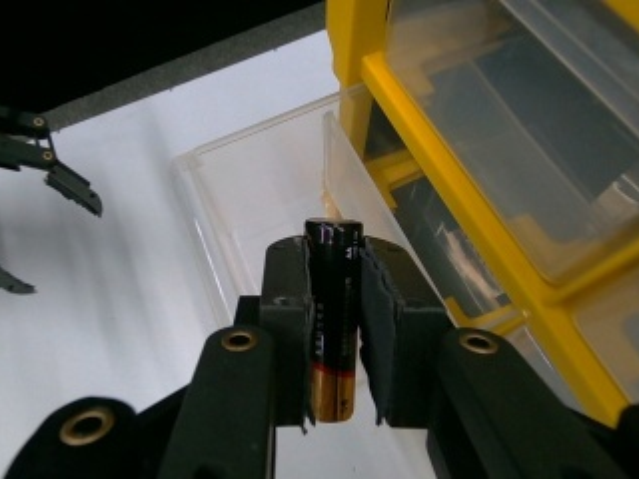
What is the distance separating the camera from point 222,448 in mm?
47

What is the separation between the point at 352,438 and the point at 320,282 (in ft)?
0.852

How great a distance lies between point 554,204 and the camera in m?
0.132

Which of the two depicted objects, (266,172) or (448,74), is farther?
(266,172)

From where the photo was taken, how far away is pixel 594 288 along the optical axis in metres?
0.129

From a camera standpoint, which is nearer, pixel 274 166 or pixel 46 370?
pixel 274 166

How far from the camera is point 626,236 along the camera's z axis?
0.374 feet

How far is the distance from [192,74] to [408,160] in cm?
106.7

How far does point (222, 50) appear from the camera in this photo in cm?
122.2

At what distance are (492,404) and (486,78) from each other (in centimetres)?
11.4

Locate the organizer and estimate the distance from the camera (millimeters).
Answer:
[464, 128], 154 millimeters

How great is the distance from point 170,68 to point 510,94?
1.236 m

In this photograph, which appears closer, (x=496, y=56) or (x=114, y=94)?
(x=496, y=56)

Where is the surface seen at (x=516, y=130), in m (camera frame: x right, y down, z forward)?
(0.060, -0.033, 0.137)

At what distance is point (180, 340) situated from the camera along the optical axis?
349 mm

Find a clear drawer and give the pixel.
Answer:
(246, 188)

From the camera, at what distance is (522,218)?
0.146 m

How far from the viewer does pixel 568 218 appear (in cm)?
12.9

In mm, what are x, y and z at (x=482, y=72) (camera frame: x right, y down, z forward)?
(51, -53, 141)
